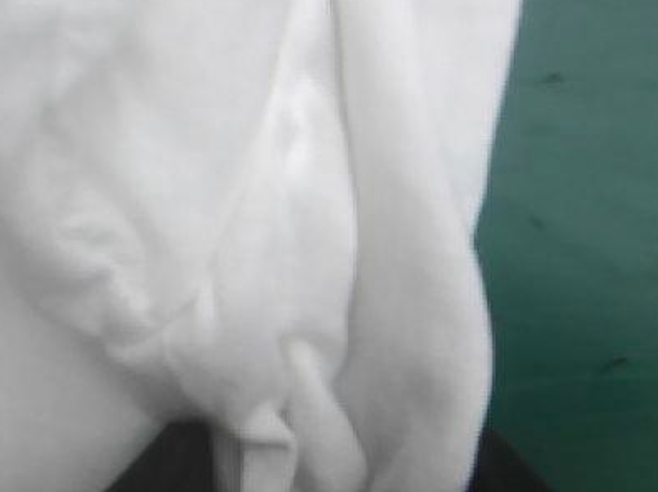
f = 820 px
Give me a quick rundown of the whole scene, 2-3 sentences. A white, creased piece of fabric fills most of the view, with soft folds running down it. To the right is a dark green surface with a few small dark marks. Dark shapes, probably gripper fingertips, show at the bottom edge, and the image is a bit blurry.
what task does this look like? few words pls Handling cloth, possibly folding it
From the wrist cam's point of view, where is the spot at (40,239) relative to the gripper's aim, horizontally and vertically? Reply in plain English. 1.4 inches to the left and 1.6 inches up in the gripper's frame.
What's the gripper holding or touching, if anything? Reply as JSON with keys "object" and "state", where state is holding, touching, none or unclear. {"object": "white fabric", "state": "unclear"}
